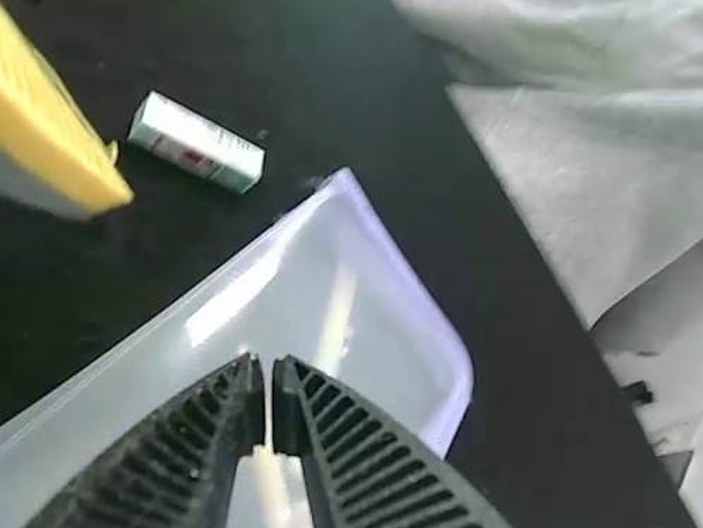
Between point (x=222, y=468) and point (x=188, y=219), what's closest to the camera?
Point (x=222, y=468)
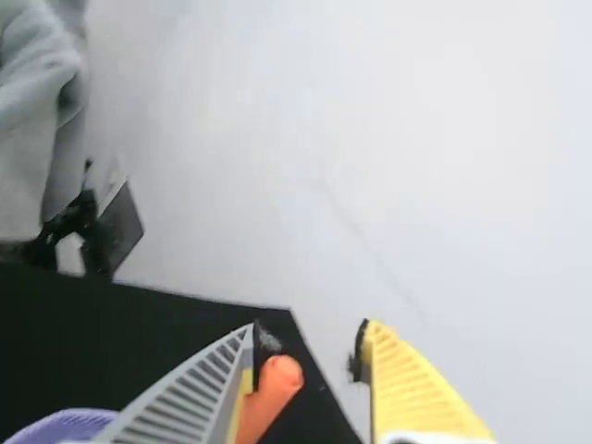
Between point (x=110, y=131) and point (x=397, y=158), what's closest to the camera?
Point (x=397, y=158)
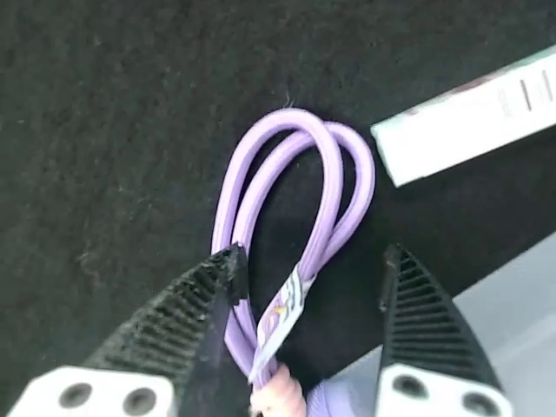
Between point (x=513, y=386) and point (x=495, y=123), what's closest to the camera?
Point (x=495, y=123)
